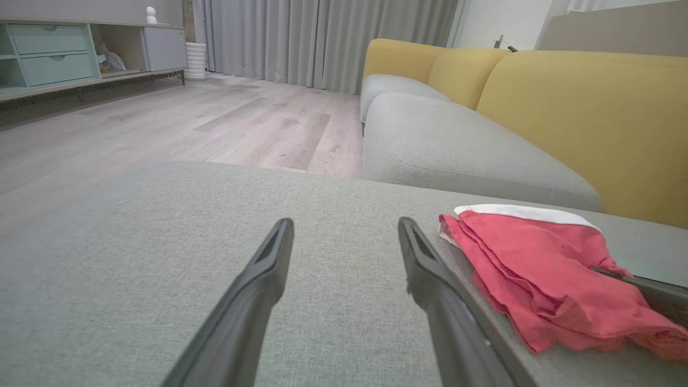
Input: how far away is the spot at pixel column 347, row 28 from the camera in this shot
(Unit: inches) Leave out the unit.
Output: 120.7
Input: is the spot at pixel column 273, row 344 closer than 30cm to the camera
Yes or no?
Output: Yes
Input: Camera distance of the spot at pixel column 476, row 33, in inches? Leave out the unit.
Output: 90.9
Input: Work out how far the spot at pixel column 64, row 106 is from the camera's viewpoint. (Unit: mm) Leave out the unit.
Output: 1558
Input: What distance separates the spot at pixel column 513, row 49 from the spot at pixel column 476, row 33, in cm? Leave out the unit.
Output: 105.8
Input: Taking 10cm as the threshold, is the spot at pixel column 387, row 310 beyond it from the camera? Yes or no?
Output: Yes
